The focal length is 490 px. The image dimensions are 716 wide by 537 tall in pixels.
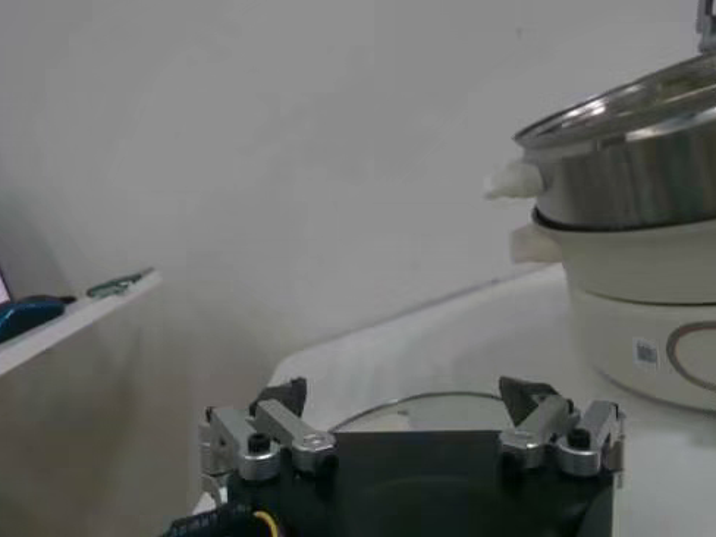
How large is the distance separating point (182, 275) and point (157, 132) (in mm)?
229

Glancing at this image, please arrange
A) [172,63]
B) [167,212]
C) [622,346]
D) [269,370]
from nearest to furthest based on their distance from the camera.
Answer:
[622,346]
[172,63]
[167,212]
[269,370]

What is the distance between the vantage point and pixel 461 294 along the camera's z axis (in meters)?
0.757

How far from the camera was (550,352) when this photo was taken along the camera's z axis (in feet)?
1.591

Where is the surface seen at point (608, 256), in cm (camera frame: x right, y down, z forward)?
(17.3, -0.9, 32.8)

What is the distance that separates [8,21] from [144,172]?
28.9 cm

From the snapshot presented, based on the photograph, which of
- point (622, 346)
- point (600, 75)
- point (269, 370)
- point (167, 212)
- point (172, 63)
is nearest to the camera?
point (622, 346)

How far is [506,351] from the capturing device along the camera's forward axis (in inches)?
20.69

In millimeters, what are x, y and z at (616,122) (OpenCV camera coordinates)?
(157, -88, 287)

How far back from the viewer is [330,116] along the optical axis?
0.710m

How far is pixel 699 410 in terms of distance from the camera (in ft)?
1.086

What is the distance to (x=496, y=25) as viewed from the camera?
64.1 centimetres

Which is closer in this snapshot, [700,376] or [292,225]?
[700,376]

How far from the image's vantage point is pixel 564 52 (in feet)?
2.091

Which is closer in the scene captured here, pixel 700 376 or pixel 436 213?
pixel 700 376

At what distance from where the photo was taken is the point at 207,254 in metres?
0.803

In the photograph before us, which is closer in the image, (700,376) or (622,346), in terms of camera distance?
(700,376)

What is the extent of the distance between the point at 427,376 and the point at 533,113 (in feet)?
1.291

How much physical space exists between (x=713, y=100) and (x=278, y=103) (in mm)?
578

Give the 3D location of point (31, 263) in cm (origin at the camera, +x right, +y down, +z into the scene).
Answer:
(-56.8, -0.9, 85.7)

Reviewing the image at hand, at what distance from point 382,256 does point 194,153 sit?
1.084ft

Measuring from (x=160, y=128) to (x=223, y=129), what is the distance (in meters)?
0.102

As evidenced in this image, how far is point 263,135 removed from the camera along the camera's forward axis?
73.3 centimetres
